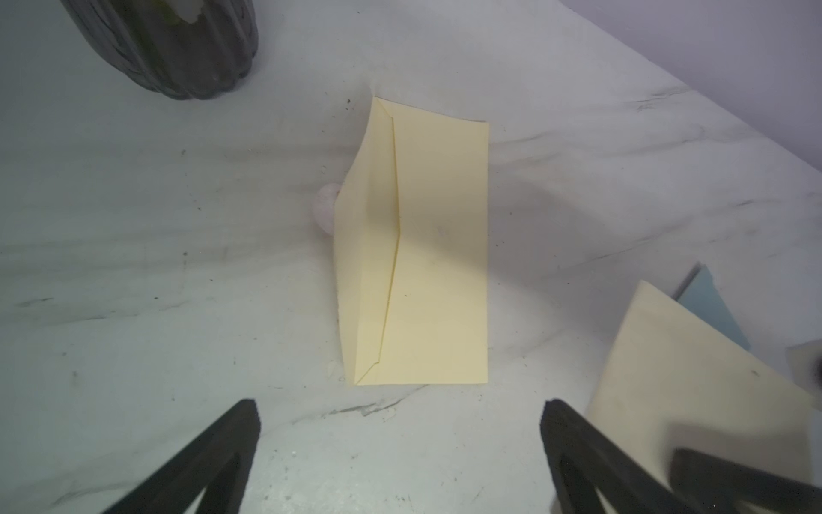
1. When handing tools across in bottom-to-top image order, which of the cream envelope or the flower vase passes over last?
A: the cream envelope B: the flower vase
B
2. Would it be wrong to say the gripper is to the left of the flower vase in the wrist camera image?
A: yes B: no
A
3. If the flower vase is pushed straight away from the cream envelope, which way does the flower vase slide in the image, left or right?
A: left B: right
A
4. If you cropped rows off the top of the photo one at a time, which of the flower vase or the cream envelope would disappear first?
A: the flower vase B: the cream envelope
A
